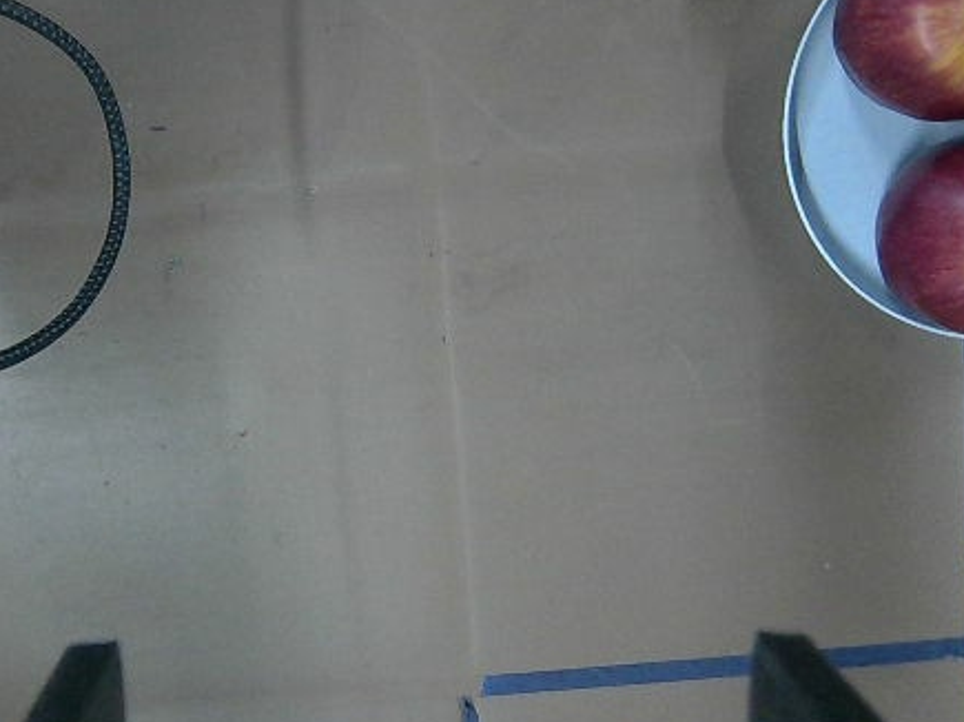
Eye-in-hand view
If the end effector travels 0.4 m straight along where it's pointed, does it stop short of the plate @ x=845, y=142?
no
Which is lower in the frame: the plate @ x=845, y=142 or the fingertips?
In the frame, the fingertips appear lower than the plate @ x=845, y=142.
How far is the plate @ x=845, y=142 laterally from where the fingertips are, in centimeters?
19.5 cm right, roughly.
